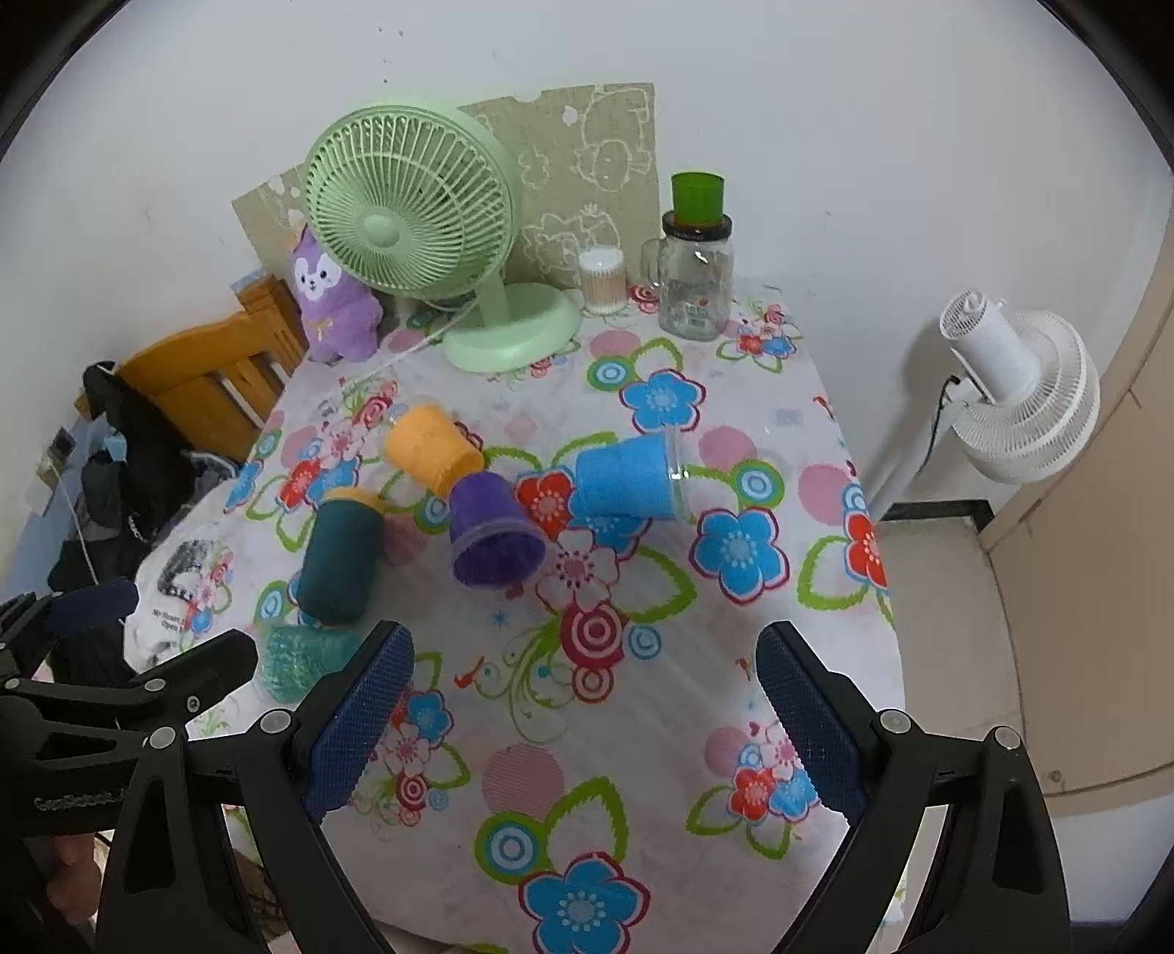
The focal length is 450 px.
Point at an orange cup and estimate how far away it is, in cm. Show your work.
Location: (434, 450)
Endpoints: (405, 473), (459, 429)
Apparent size = sqrt((459 - 405)^2 + (473 - 429)^2) = 70 px
Real size ≈ 6.1 cm
Distance = focal length * real size / apparent size = 450 * 6.1 / 70 = 39.2 cm
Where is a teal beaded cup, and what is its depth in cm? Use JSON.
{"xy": [304, 659], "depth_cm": 27.2}
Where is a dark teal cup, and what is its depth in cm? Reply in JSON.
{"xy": [342, 560], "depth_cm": 32.7}
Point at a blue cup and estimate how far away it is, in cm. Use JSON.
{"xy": [628, 478], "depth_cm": 32.5}
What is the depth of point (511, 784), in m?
0.265
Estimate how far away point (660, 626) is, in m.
0.317
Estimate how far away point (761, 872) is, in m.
0.207
